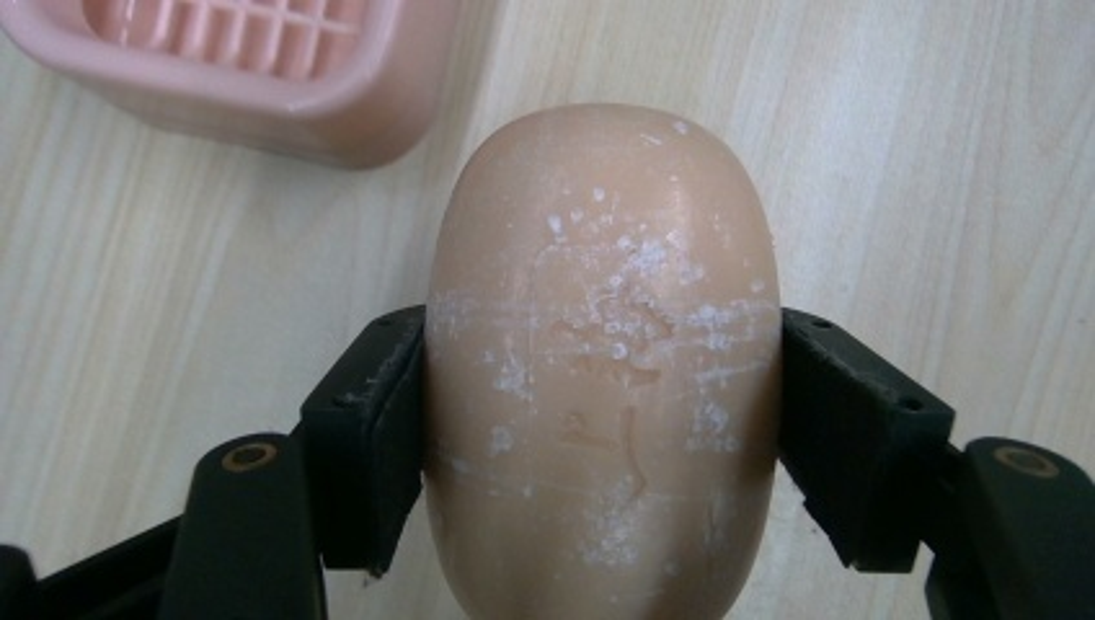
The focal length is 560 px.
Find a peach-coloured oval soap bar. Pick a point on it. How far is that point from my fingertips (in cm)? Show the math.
Where the fingertips would meet: pixel (595, 347), depth ≈ 11.4 cm
Peach-coloured oval soap bar: pixel (603, 316), depth ≈ 7.4 cm
Ahead = object depth − fingertip depth = 7.4 − 11.4 = -4.0 cm
Right of the fingertips ≈ -0.2 cm
Down from the fingertips ≈ -0.7 cm
Total distance = √(ahead² + right² + down²) = √((-4.0)² + (-0.2)² + (-0.7)²) = 4.1 cm
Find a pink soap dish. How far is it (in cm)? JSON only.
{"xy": [249, 45], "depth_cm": 12.2}
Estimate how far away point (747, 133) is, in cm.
14.1
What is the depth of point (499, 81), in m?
0.14
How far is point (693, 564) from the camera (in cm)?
7.6
